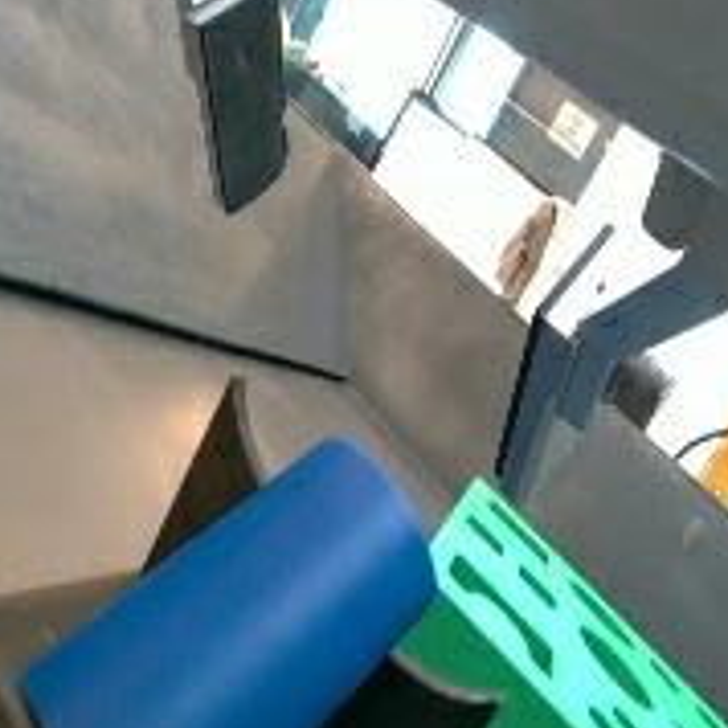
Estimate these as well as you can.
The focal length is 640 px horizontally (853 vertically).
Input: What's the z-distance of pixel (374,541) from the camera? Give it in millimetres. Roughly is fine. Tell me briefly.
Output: 172 millimetres or so.
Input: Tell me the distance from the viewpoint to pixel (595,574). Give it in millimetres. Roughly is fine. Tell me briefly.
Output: Maybe 561 millimetres.
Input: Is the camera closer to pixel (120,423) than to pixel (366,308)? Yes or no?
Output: yes
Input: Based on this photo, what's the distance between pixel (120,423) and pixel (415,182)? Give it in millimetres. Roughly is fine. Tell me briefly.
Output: Roughly 2037 millimetres in a straight line.
